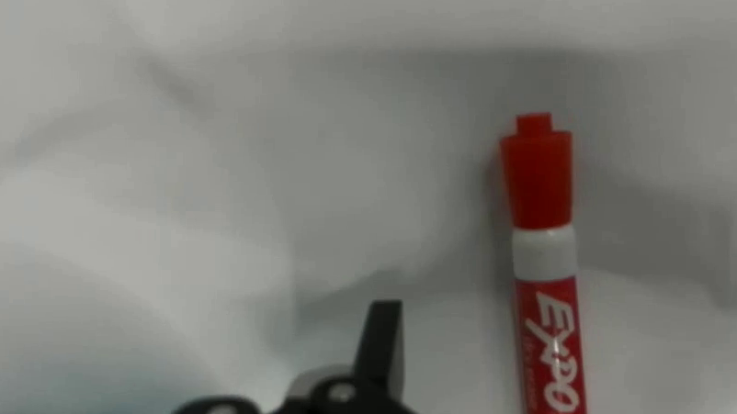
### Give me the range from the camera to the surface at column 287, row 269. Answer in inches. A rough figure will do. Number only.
8

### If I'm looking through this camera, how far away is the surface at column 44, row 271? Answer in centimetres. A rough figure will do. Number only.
20

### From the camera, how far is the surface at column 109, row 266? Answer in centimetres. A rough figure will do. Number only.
20

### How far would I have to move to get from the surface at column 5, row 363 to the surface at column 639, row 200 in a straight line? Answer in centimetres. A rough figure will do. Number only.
19

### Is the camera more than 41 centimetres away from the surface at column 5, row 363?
No

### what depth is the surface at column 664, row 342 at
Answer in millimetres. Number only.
178

